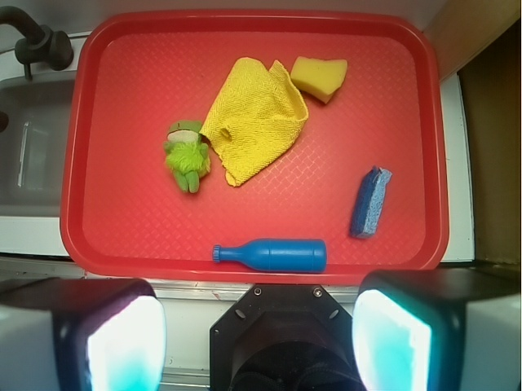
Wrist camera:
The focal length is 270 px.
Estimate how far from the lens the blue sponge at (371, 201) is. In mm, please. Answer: 263
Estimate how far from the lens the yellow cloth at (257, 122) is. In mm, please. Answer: 294
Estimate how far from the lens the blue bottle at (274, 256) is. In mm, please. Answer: 263
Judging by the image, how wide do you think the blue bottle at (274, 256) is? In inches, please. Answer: 1.2
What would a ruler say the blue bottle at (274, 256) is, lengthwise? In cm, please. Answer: 11.3
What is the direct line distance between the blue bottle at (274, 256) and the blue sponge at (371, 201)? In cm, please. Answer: 11.0
